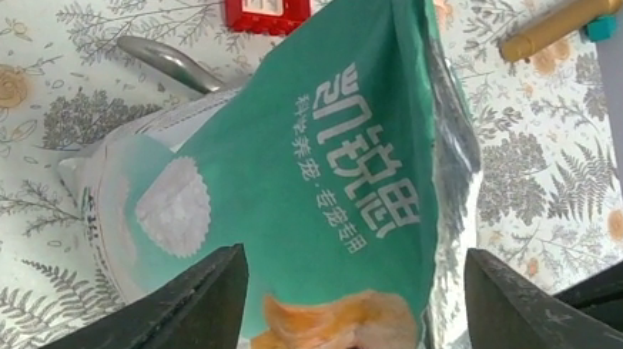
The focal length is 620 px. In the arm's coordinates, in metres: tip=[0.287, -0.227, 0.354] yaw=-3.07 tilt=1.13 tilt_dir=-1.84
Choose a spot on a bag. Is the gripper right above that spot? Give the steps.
Bag: pixel (315, 165)
Going straight down, the gripper lands at: (74, 266)
Gap right in the picture: about 0.015 m
Gap up in the picture: about 0.031 m
Picture right, in the arm's axes = (cos(yaw), sin(yaw)) = (cos(-3.07), sin(-3.07)) = (-0.997, -0.072)
Picture up, in the arm's axes = (-sin(yaw), cos(yaw)) = (0.072, -0.997)
Move = gap right * picture right + gap up * picture up = 0.015 * (-0.997, -0.072) + 0.031 * (0.072, -0.997) = (-0.013, -0.032) m
New position = tip + move = (0.287, -0.227) + (-0.013, -0.032) = (0.274, -0.259) m
Length of the move = sqrt((-0.013)^2 + (-0.032)^2) = 0.035 m
Lined up (within 0.02 m)? 0.035 >= 0.02, so no
